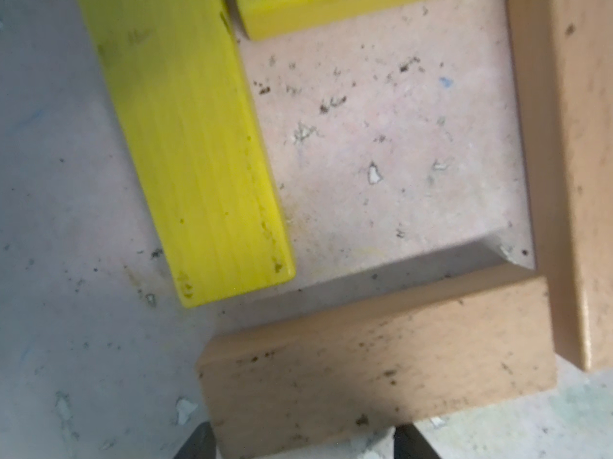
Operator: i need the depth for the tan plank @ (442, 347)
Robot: About 0.080 metres
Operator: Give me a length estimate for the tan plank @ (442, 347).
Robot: About 0.086 metres
